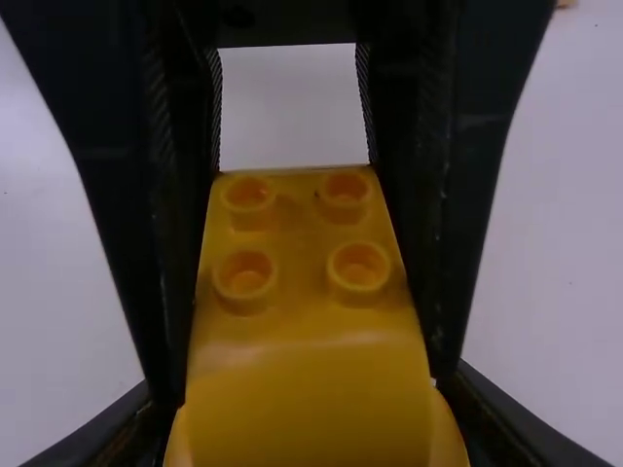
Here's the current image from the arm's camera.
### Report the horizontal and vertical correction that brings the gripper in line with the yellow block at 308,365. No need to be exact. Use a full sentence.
Relative to where the gripper currently aims, the yellow block at 308,365 lies 0.00 meters to the left and 0.03 meters up.

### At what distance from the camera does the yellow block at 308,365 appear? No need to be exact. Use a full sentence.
From the viewpoint of this photo, the yellow block at 308,365 is 0.06 meters away.

